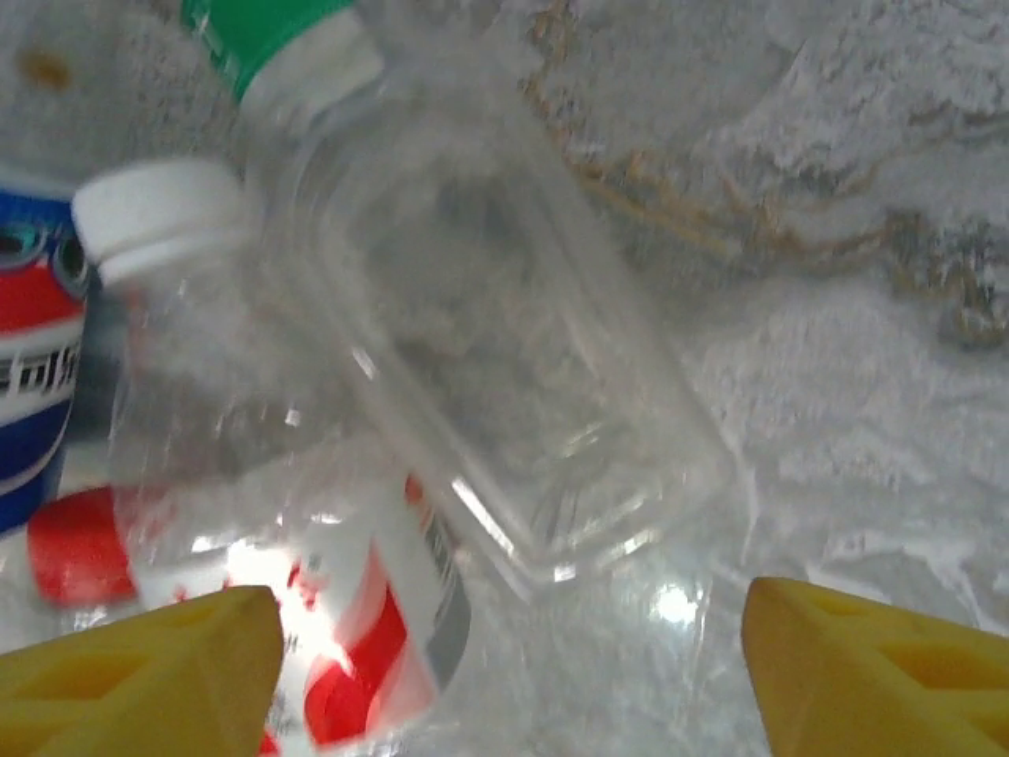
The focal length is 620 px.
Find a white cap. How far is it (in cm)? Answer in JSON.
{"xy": [145, 216], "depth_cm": 11.5}
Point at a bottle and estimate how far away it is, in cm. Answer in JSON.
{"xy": [60, 133], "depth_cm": 15.3}
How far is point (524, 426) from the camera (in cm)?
17.4
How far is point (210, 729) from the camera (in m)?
0.07
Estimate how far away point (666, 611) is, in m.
0.19
